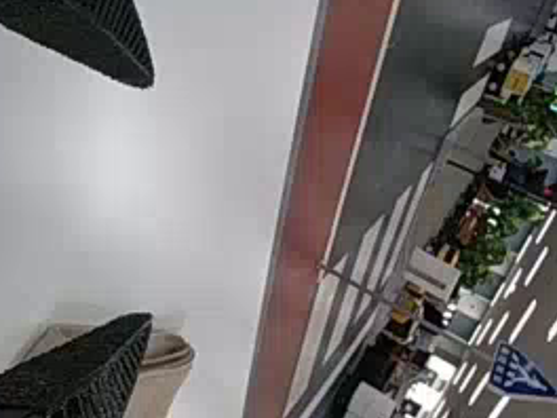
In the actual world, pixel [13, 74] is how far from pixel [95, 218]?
Straight-line distance, pixel [13, 74] to pixel [95, 218]: 0.13 m.
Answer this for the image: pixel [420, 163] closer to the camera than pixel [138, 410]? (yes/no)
No.
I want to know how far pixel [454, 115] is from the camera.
Seen from the camera, pixel [454, 115] lies at a depth of 6.19 m.
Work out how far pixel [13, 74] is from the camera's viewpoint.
Looking through the camera, pixel [13, 74] is about 0.26 m away.
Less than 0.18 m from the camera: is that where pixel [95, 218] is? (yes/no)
No.
